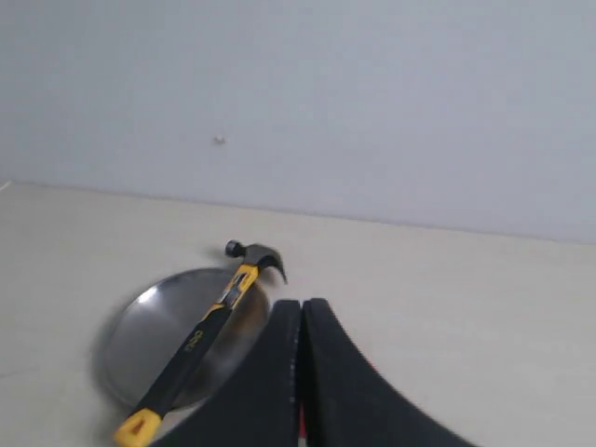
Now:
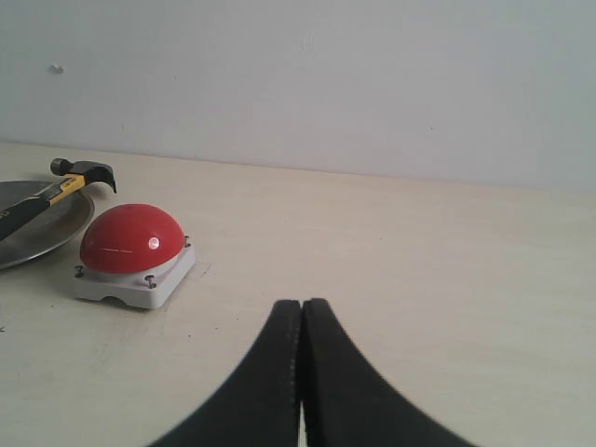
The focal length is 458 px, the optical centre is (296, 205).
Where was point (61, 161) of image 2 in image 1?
[235, 245]
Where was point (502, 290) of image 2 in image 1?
out of view
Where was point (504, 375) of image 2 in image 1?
out of view
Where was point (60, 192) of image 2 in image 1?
[239, 294]
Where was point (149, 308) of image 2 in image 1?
out of view
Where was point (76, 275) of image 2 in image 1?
hidden
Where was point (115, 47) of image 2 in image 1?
[272, 124]
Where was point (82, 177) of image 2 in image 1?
[255, 268]
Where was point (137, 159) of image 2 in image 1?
[296, 221]
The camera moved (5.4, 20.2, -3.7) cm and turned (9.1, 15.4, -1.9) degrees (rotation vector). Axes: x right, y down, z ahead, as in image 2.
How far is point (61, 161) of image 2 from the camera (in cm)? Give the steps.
In image 1: (235, 245)
Lens distortion: small
Corrected for the turn = (235, 245) rotated by (-9.1, -15.4, 1.9) degrees = (95, 322)
Disparity in y = 322 - 161 = 161 px
Pixels from centre = 322 - 205 = 117 px
Depth = (focal length · move down - pixels from centre · move ahead) / disparity = (458 · 20.2 - 117 · (-3.7)) / 161 = (9251.6 - (-432.9)) / 161 = 9684.5 / 161 = 60.2 cm
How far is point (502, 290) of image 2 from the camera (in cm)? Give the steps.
In image 1: out of view, so can't triangulate
Estimated depth ≈ 45.4 cm
